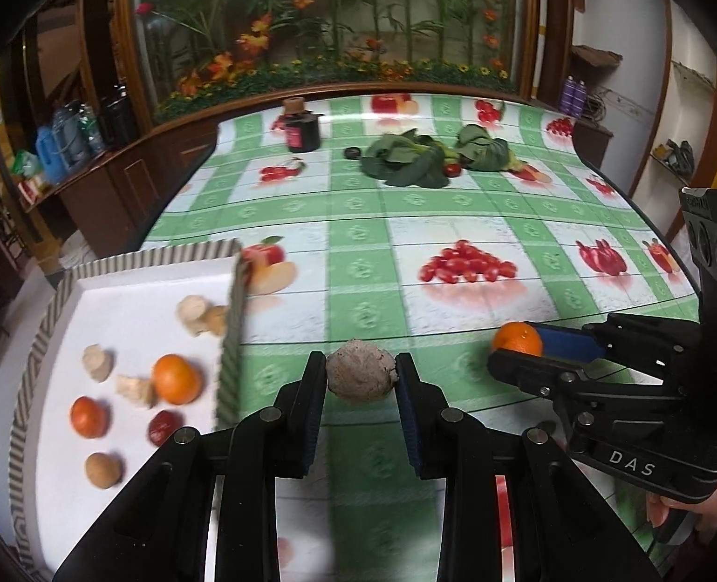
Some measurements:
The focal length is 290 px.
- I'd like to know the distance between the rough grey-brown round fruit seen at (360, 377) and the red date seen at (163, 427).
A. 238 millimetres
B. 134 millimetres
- B. 134 millimetres
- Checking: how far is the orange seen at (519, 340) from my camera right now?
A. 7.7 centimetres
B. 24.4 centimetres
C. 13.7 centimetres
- C. 13.7 centimetres
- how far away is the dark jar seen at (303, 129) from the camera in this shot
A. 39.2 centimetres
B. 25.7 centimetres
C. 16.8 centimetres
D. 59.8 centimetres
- A. 39.2 centimetres
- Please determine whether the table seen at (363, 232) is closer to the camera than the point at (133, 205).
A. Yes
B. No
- A. Yes
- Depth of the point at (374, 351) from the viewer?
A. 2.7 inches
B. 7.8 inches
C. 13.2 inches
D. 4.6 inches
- D. 4.6 inches
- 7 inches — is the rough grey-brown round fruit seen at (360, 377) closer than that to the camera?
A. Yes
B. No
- A. Yes
